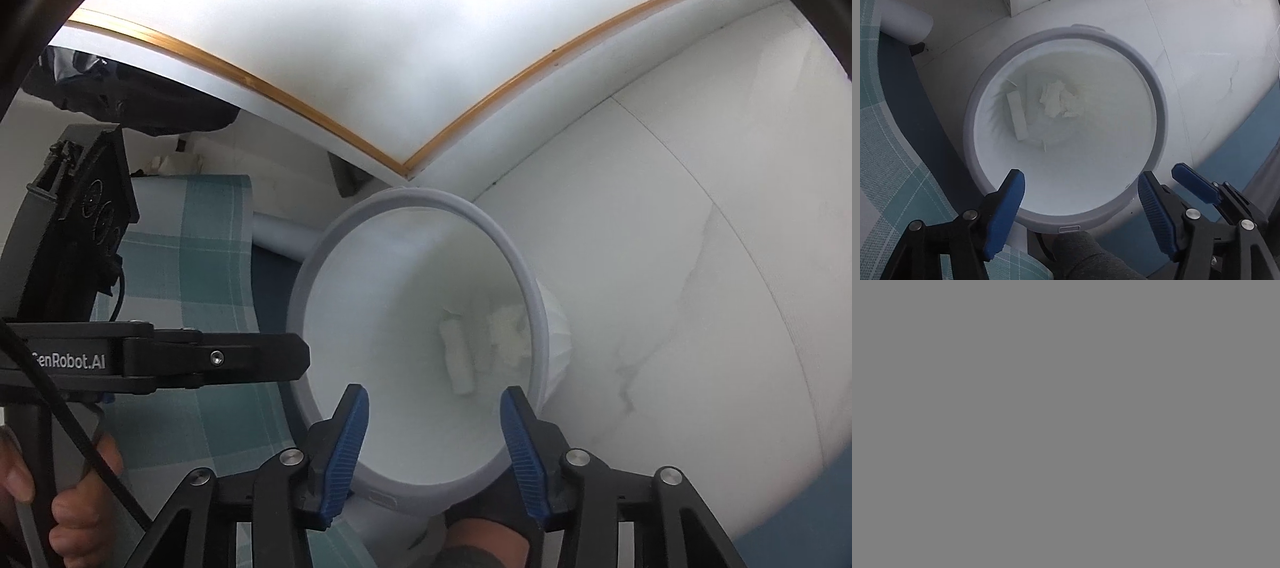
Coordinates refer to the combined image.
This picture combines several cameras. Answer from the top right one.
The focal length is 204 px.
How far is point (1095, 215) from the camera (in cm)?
20.5
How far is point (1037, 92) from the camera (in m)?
0.34
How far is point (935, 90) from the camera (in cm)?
32.5
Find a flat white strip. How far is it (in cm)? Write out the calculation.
Pixel: (1017, 116)
Edges: (1012, 90), (1023, 140)
Size in the image = √((1023 - 1012)² + (140 - 90)²) = 51 px
Actual size ≈ 8.8 cm
Distance = focal length · actual size / size in the image = 204 · 8.8 / 51 = 35.2 cm
